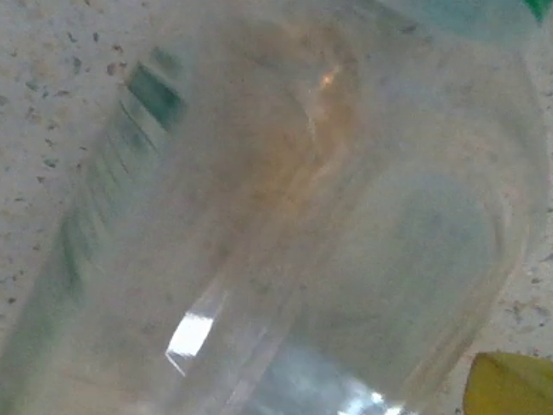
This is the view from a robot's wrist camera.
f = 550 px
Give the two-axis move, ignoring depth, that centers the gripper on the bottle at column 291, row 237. 2.0cm to the right and 0.3cm up
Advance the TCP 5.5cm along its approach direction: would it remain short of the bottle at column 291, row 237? no
